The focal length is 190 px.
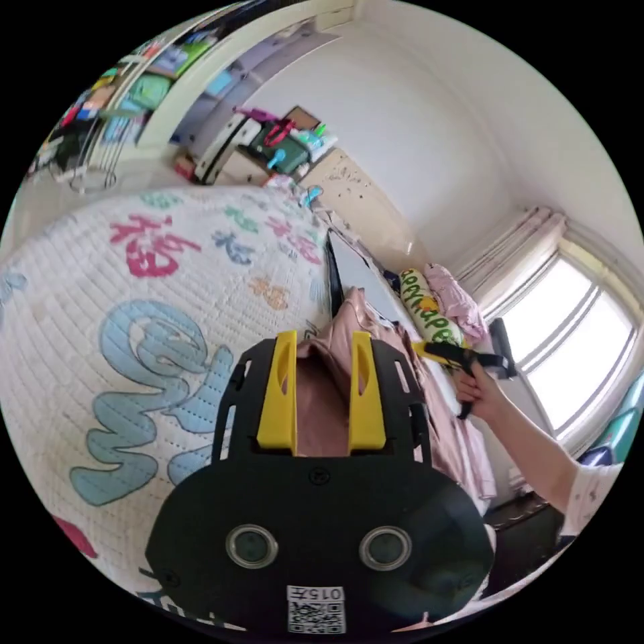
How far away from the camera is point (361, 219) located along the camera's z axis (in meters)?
2.534

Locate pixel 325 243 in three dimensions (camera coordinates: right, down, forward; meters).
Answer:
(0.006, -0.579, 1.195)

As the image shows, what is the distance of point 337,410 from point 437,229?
356.7 cm

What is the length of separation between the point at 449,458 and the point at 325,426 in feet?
1.787

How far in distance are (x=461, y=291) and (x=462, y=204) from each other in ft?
6.002

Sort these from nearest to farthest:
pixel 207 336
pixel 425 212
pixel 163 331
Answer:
pixel 163 331 < pixel 207 336 < pixel 425 212

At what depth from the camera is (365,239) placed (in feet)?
8.888

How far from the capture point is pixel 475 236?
2623mm

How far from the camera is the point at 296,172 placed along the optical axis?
6.403ft

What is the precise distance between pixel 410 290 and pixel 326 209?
1.538 metres

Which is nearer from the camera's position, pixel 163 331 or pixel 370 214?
pixel 163 331

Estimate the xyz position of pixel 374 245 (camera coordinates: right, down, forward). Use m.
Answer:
(0.806, -1.330, 2.782)

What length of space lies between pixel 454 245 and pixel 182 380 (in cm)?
401.7

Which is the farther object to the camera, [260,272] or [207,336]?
[260,272]

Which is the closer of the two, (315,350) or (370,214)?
(315,350)

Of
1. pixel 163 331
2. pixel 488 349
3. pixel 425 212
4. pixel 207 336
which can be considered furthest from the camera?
pixel 425 212

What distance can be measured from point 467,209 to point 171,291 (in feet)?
13.226

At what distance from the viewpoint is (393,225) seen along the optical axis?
8.628ft

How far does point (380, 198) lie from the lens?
2379 mm

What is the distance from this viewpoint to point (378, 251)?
2.845 meters

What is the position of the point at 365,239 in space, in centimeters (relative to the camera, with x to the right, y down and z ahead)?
(64.1, -139.4, 271.5)

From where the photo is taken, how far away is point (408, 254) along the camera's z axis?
2924 millimetres

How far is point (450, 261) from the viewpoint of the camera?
300.6 cm
